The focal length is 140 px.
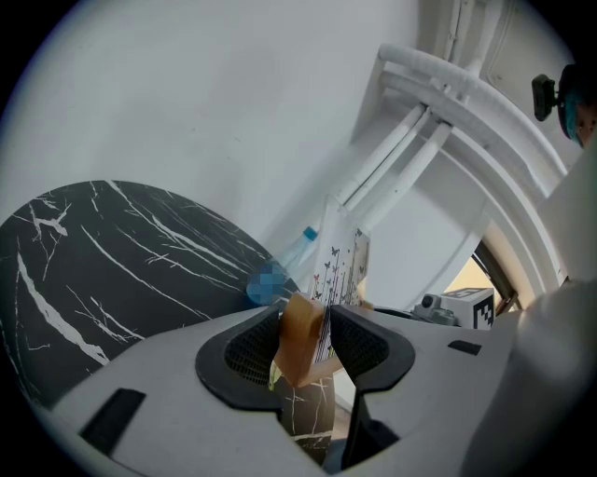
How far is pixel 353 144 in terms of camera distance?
90.4 centimetres

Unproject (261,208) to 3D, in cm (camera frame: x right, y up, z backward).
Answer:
(-22.7, 17.2, -79.4)

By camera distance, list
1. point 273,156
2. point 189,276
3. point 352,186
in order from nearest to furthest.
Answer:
point 189,276 < point 273,156 < point 352,186

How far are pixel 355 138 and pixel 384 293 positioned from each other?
1107 millimetres

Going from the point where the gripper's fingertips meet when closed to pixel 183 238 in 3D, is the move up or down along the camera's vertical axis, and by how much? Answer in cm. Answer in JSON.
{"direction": "up", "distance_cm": 5.3}

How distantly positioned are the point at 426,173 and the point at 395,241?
0.525 m

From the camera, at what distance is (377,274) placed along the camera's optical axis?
0.795 meters

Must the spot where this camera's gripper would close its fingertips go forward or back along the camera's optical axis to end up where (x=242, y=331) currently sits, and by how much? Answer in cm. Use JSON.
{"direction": "back", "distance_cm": 4.0}

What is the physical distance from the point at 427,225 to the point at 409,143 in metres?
0.503

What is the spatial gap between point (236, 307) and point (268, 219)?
27.42 inches

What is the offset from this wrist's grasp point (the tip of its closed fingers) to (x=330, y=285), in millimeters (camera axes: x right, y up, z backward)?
(17, 14, -3)

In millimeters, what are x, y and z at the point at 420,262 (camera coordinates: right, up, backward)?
(727, -149, -705)

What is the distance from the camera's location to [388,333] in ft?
0.199

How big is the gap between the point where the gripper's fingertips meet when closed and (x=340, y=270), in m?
0.037

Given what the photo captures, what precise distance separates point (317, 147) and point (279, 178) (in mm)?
299

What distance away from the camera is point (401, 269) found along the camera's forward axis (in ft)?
2.444

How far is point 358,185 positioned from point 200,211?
72.1cm

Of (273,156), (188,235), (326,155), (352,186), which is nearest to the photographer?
(188,235)

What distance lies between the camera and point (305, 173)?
0.845 meters

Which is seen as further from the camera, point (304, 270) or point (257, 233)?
point (257, 233)

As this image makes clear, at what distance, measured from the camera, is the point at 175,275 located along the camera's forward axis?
0.223 metres

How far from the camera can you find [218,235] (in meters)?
0.432

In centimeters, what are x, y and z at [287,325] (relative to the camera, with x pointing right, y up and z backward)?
(-1.1, -7.2, -10.4)

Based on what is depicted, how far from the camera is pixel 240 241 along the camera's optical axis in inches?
19.75

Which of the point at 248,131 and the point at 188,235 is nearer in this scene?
the point at 188,235

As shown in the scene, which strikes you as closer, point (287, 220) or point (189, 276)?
point (189, 276)

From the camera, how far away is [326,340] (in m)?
0.106
